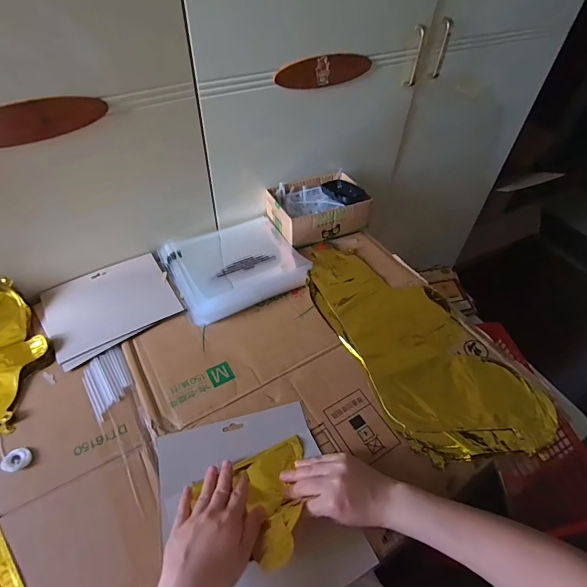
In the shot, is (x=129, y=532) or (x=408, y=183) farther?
(x=408, y=183)

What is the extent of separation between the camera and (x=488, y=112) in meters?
1.155

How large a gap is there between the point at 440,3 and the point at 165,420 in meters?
0.860

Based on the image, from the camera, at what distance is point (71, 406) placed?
512 mm

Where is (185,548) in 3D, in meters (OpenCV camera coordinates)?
(-0.103, 0.243, 0.354)

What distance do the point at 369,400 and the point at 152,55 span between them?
2.244ft

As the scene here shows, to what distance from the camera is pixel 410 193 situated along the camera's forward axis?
146.9cm

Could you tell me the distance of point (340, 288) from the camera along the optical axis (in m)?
0.681

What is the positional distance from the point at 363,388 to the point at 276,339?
15.7 centimetres

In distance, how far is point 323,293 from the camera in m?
0.665

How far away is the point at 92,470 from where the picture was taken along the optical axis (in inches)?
18.23

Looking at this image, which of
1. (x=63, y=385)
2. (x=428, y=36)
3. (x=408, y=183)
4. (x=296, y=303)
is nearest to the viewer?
(x=63, y=385)

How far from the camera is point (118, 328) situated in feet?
1.982

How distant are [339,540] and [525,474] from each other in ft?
2.389

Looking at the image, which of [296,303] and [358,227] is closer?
[296,303]

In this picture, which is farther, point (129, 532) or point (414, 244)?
point (414, 244)

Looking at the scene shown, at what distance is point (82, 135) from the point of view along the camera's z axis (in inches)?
22.42

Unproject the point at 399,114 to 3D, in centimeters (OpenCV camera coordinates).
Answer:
(23.2, -39.2, 81.1)

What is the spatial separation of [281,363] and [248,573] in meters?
0.264

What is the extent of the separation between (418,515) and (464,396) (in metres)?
0.212

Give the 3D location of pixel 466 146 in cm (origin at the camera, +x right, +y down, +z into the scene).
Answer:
(58.7, -49.8, 125.6)

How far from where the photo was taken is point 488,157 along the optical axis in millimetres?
1217

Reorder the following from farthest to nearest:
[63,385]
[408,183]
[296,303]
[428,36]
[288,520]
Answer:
1. [408,183]
2. [428,36]
3. [296,303]
4. [63,385]
5. [288,520]
